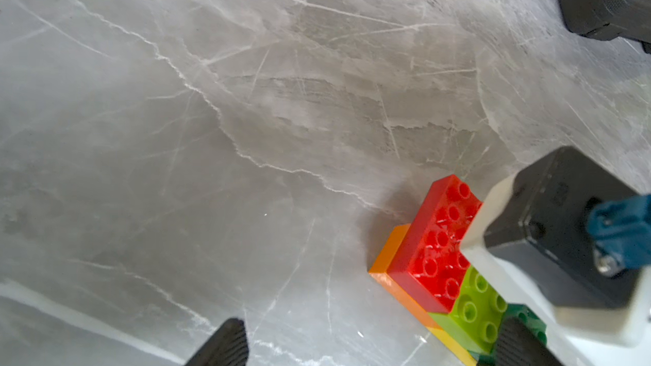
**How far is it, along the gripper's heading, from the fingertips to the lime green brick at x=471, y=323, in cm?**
~5.7 centimeters

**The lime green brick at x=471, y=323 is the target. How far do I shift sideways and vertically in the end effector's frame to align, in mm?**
51 millimeters to the right and 69 millimeters down

